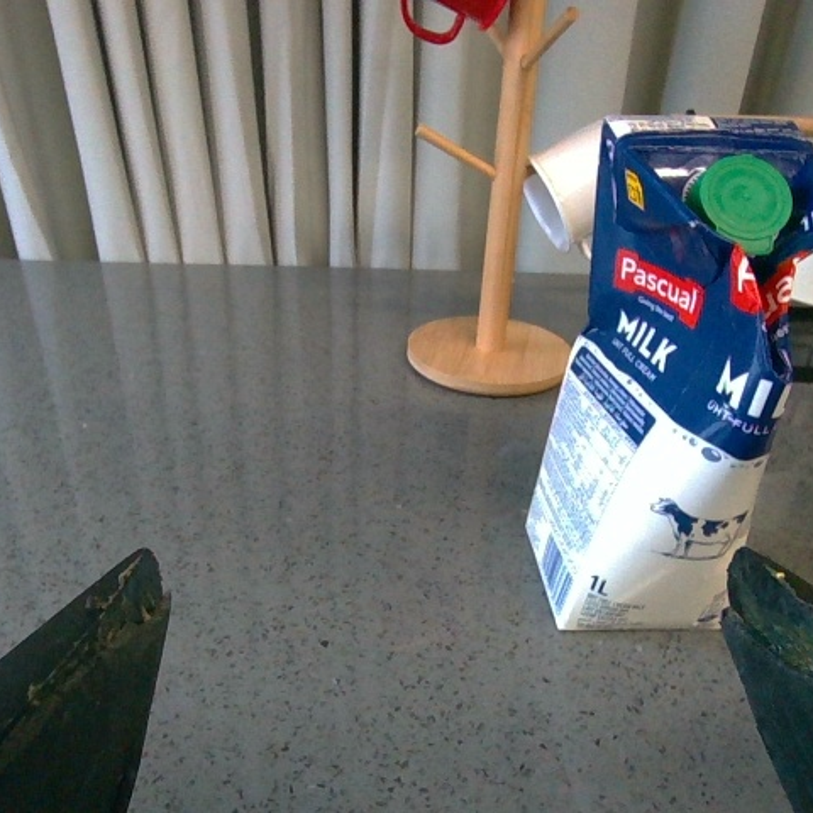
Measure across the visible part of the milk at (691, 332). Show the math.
Actual span ≈ 20.1 cm
Opposite edges: (635, 629), (732, 119)
Apparent span = sqrt((732 - 635)^2 + (629 - 119)^2) = 519 px
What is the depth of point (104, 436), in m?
0.418
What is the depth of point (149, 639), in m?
0.091
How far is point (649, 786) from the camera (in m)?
0.232
